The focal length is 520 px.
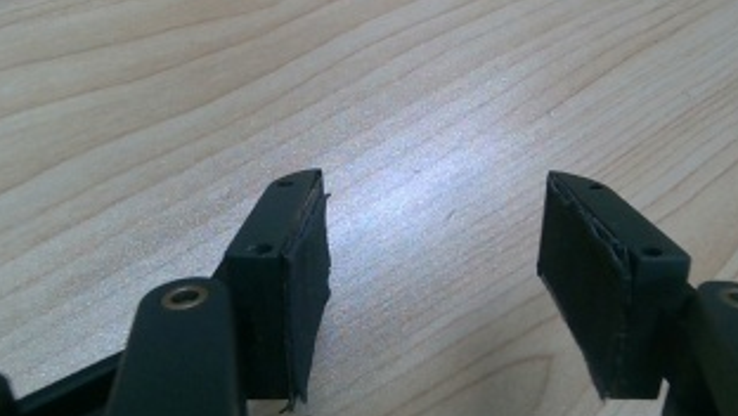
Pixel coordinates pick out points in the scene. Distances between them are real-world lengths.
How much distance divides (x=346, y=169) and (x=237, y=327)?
0.215 ft

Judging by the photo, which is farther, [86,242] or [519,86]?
[519,86]

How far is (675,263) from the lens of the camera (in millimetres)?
70

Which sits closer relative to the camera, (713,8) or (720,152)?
(720,152)

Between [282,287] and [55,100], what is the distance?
0.089 m

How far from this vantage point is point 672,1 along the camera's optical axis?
0.616 feet

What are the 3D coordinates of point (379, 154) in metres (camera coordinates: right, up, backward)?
(0.003, 0.014, -0.136)

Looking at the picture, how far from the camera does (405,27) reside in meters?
0.157

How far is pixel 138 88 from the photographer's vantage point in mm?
132

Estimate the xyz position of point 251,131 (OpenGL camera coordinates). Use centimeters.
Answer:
(-2.9, 1.9, -13.2)

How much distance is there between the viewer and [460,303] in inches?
4.79

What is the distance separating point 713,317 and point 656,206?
0.091 metres

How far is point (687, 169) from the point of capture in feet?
0.501

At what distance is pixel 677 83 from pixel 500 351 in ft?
0.386

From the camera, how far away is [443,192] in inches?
5.28

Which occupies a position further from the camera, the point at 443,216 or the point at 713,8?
the point at 713,8

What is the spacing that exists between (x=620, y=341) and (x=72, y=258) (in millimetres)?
107

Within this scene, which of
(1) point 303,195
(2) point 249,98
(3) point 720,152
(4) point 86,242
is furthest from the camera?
(3) point 720,152

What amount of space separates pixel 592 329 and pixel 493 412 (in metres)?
0.039

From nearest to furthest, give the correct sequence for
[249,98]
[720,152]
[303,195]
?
[303,195]
[249,98]
[720,152]

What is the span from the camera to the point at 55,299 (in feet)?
0.353

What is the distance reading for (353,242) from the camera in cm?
12.4

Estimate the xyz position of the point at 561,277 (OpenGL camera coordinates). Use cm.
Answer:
(3.7, -1.3, -9.5)
